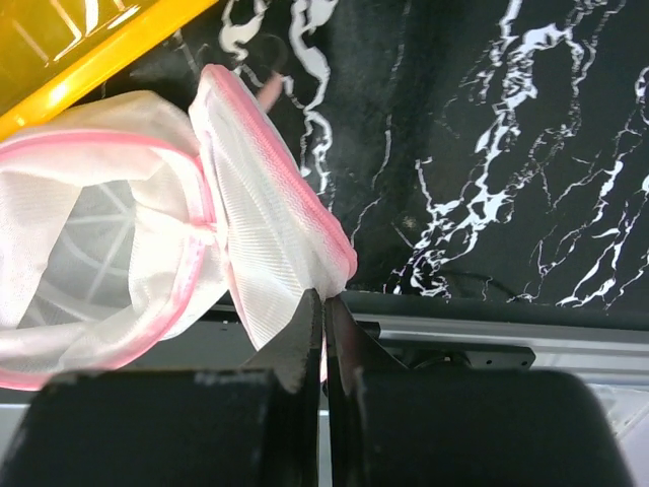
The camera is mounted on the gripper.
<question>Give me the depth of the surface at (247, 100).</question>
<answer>14.0 cm</answer>
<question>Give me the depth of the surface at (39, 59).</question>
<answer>22.0 cm</answer>
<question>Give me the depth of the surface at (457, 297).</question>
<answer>35.5 cm</answer>
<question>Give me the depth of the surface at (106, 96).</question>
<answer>23.6 cm</answer>
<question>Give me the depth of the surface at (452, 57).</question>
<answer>24.2 cm</answer>
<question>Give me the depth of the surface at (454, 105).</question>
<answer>25.9 cm</answer>
